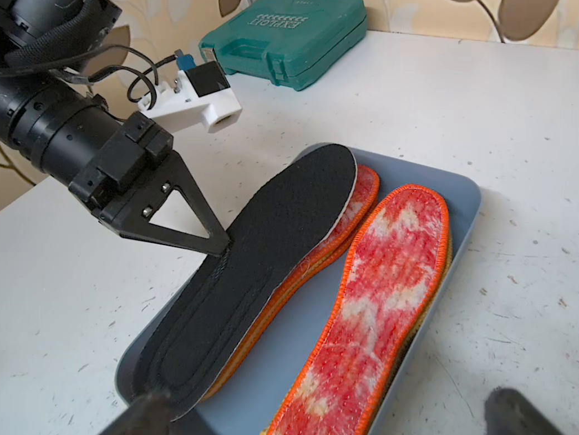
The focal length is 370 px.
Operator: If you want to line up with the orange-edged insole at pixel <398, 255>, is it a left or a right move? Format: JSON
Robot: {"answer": "right"}
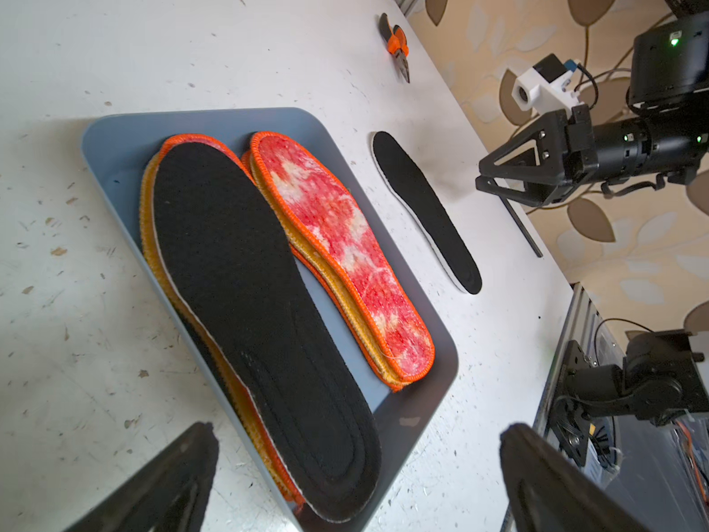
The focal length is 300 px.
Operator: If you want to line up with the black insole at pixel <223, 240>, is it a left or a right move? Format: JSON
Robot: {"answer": "left"}
